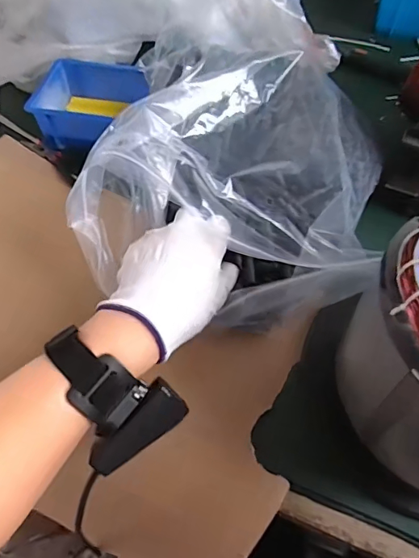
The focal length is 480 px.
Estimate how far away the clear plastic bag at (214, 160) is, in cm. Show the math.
Endpoints: (73, 183), (377, 183)
Real size ~ 26.2 cm
Size in the image = 377 - 73 = 304 px
Depth = focal length * real size / size in the image = 480 * 26.2 / 304 = 41.4 cm
